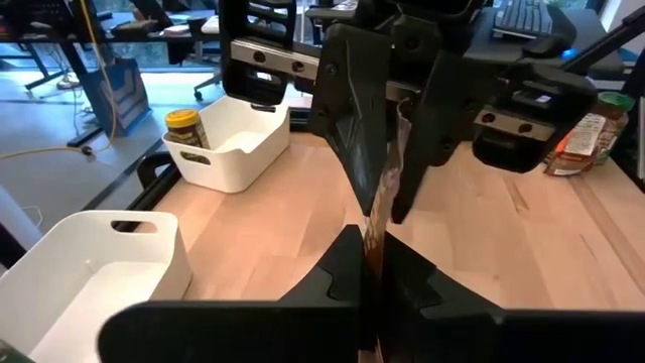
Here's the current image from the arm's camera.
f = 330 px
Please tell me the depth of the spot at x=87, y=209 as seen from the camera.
183.8 cm

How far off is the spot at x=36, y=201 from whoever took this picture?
192.2 cm

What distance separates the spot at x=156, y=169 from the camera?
54.8 cm

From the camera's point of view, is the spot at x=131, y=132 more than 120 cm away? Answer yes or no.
yes

